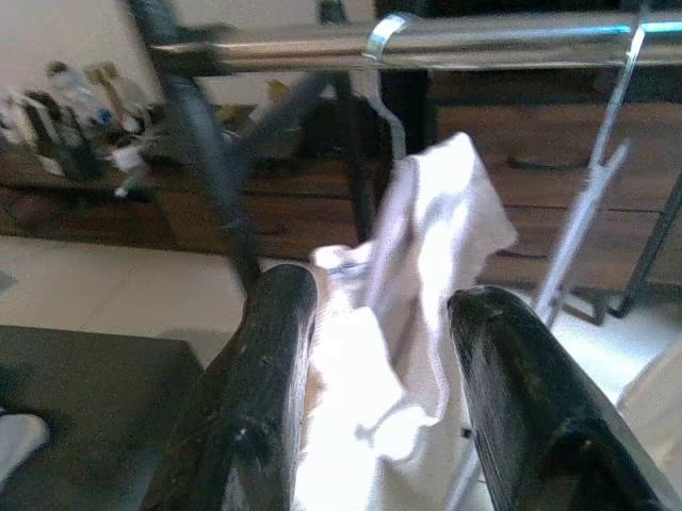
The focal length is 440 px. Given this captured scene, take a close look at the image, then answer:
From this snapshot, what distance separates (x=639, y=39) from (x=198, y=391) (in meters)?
0.207

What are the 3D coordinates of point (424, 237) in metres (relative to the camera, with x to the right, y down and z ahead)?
(0.051, -0.011, 0.273)

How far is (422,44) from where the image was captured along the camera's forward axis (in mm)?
192

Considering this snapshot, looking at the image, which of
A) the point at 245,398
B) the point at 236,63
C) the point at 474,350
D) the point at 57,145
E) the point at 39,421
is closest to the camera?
the point at 245,398

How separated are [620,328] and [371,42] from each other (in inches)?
41.58

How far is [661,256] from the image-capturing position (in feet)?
2.753

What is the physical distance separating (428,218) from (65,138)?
120.9 centimetres

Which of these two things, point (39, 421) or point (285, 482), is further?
point (39, 421)

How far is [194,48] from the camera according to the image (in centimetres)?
22.6

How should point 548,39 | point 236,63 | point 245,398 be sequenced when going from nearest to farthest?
point 245,398
point 548,39
point 236,63

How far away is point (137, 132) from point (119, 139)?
5.3 cm

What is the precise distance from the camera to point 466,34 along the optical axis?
0.185 meters

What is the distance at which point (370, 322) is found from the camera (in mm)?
202

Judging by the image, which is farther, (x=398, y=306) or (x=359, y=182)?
(x=359, y=182)

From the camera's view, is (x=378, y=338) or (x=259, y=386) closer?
(x=259, y=386)

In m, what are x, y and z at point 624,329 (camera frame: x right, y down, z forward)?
(0.653, 0.173, 0.998)

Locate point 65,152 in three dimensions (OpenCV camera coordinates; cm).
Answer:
(-70.7, -26.1, 109.8)

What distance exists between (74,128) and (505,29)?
4.292 ft

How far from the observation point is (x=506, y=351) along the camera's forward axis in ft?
0.240

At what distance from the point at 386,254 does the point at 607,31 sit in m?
0.146

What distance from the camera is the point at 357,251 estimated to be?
0.255 meters

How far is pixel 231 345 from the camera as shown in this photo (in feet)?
0.228

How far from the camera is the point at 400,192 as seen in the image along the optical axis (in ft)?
0.861
